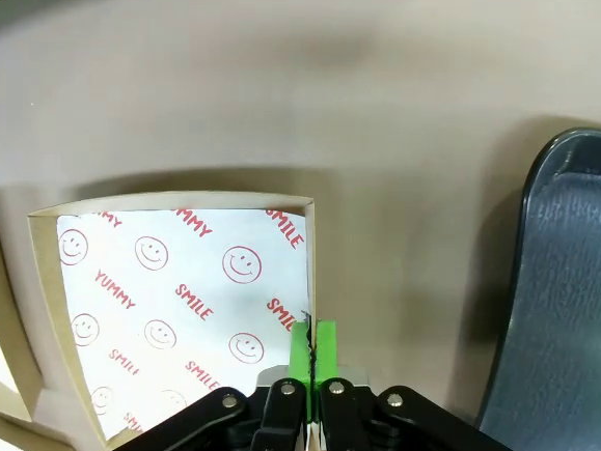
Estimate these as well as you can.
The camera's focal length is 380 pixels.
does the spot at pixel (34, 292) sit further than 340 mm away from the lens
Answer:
nope
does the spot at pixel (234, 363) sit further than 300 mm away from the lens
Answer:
nope
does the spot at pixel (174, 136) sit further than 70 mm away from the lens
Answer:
yep
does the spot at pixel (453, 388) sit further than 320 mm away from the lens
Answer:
nope
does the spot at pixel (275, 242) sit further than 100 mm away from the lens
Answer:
yep
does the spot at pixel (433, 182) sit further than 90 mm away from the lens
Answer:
yep
